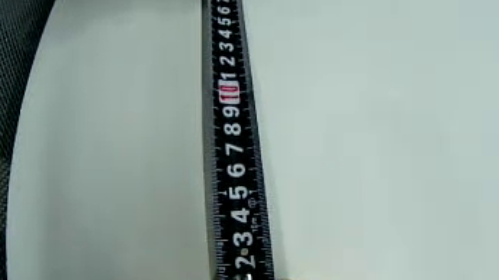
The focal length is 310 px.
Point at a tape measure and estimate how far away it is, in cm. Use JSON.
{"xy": [238, 218], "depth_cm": 12.4}
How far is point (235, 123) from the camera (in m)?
0.138
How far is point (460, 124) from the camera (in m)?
0.147
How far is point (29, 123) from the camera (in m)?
0.162
